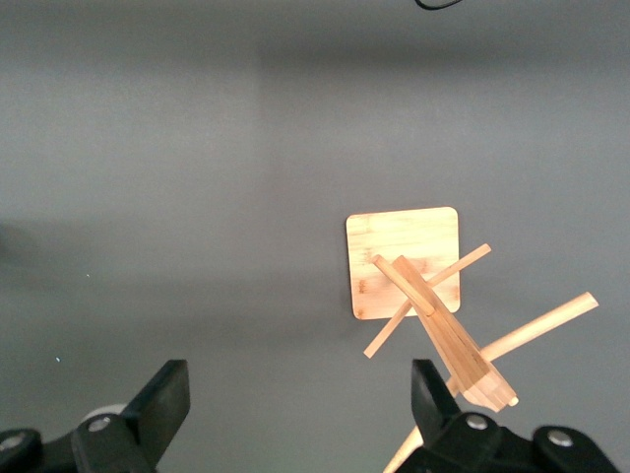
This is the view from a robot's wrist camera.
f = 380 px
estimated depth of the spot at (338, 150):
551 mm
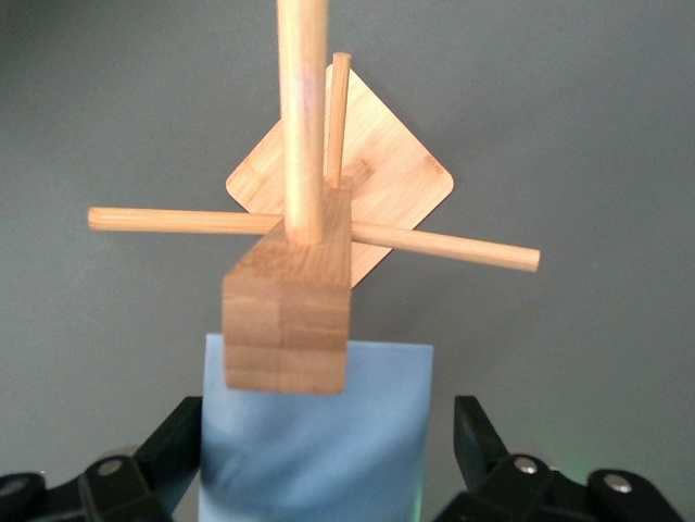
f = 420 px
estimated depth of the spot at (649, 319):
450 mm
